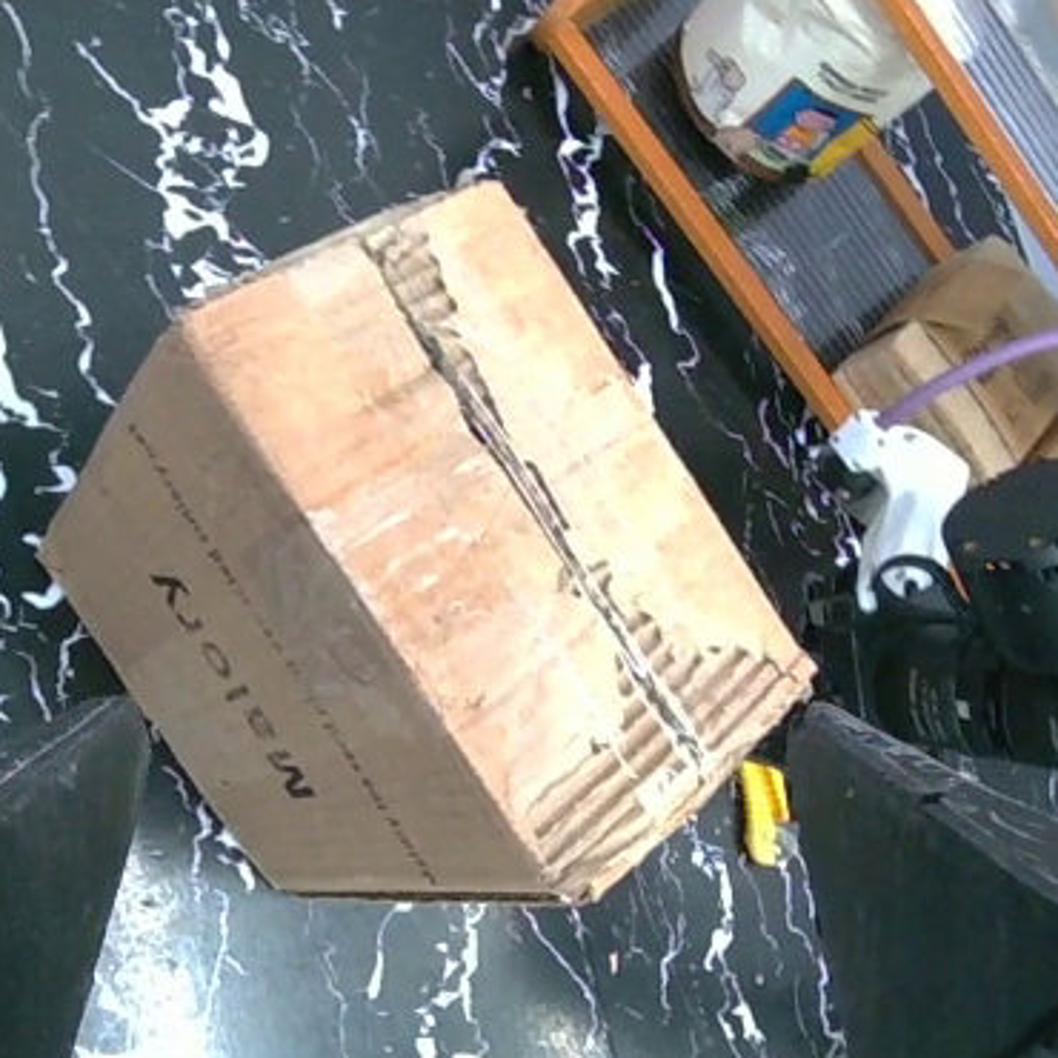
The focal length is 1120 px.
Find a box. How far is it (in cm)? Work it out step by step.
Position in the image: (384, 539)
Opposite edges: (222, 295), (607, 885)
Apparent size = √((607 - 222)² + (885 - 295)²) = 705 px
Actual size ≈ 16.3 cm
Depth = focal length · actual size / apparent size = 1120 · 16.3 / 705 = 25.9 cm
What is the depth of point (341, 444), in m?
0.258
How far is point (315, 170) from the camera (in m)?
0.529
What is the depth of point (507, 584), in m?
0.269
